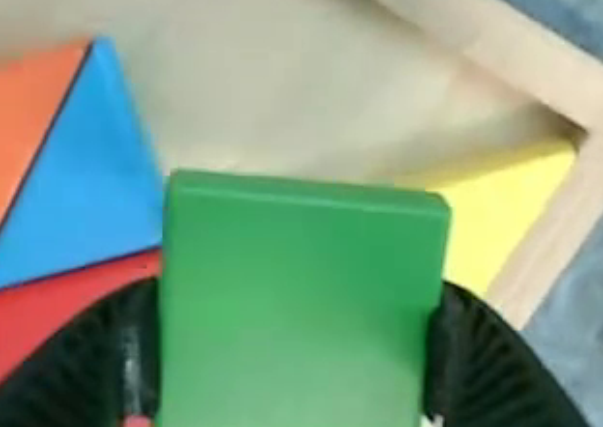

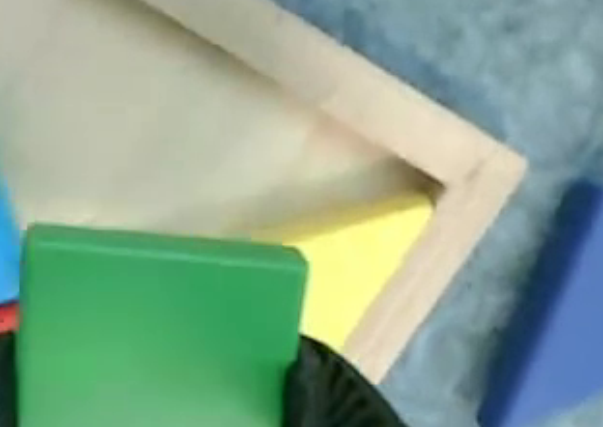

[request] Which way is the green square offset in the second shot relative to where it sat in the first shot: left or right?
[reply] Left.
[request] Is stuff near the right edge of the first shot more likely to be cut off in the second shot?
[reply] No.
